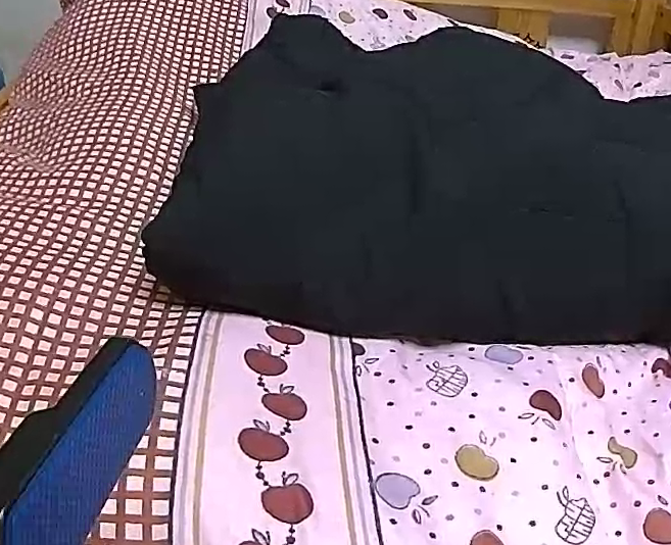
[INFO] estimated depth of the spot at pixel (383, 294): 0.324 m
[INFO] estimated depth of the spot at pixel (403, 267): 0.329 m
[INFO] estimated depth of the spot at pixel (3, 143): 0.502 m
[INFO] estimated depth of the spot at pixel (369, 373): 0.312 m
